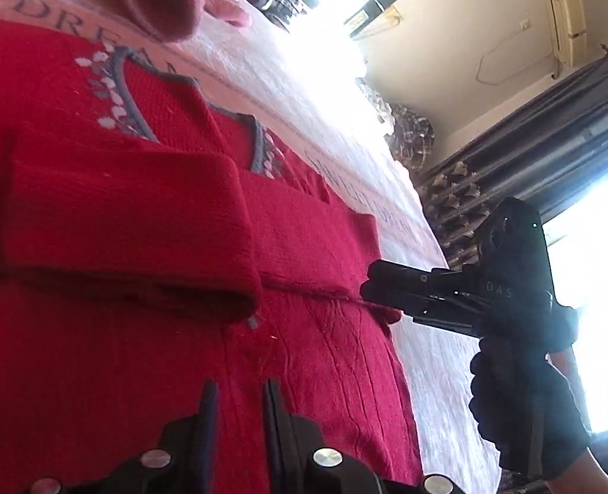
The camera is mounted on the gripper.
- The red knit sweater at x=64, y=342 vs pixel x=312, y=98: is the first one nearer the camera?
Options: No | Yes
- Yes
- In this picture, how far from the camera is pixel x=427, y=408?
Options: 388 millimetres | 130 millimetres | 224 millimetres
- 388 millimetres
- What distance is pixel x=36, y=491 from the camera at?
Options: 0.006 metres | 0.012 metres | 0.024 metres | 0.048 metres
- 0.048 metres
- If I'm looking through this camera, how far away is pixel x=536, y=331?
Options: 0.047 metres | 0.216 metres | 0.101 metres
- 0.216 metres
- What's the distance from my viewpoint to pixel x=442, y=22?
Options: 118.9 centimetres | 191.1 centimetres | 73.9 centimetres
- 191.1 centimetres
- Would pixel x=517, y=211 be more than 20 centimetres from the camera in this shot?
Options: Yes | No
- Yes
